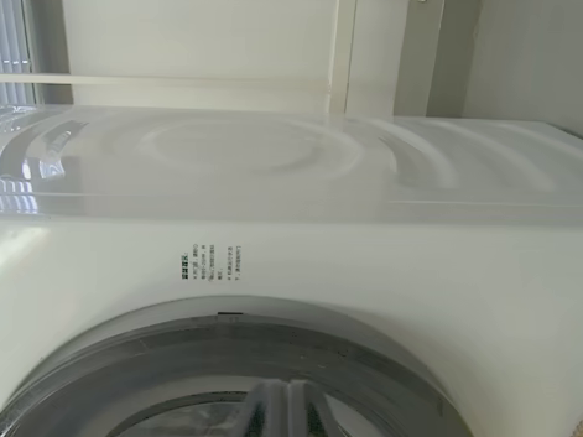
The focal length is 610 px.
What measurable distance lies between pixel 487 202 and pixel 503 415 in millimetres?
187

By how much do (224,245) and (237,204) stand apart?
0.037m

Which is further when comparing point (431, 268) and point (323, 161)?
point (323, 161)

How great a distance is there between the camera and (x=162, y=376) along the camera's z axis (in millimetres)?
423

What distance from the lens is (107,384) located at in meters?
0.422

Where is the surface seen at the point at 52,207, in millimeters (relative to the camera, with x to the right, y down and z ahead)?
(-171, -8, 432)

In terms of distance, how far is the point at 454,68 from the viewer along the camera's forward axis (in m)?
1.080

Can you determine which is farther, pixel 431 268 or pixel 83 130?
pixel 83 130

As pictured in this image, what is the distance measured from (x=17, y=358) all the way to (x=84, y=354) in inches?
3.07

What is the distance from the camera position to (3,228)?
0.414 m

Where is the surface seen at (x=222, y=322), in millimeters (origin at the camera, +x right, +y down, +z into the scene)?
(-49, 73, 419)

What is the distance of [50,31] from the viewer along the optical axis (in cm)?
108.7

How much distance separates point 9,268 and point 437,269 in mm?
311

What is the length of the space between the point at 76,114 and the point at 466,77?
0.704 m

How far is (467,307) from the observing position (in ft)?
1.522

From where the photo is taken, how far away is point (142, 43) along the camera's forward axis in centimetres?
110.8

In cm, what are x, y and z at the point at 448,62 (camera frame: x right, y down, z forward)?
(26.3, -25.8, 106.4)

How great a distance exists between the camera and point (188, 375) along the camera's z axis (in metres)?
0.424

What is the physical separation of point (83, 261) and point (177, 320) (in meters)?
0.080

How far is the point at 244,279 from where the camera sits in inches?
17.43
